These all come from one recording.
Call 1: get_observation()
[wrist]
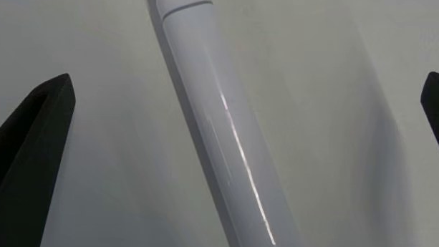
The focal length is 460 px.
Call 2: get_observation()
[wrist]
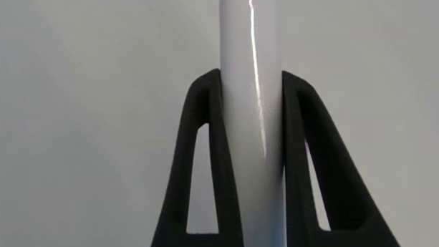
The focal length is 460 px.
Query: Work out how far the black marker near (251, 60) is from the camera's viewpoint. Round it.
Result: 12 cm, roughly.
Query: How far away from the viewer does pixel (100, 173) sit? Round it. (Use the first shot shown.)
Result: That's 13 cm.
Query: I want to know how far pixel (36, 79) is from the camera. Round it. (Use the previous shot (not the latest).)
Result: 14 cm, roughly.
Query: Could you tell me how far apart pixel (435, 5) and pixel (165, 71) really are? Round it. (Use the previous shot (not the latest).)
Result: Around 10 cm, point to point.
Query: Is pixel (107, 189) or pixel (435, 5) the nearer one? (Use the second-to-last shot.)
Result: It looks like pixel (107, 189) is nearer.
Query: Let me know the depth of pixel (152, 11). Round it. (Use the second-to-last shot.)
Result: Close to 15 cm.
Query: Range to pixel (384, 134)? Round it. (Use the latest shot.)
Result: Its depth is about 22 cm.
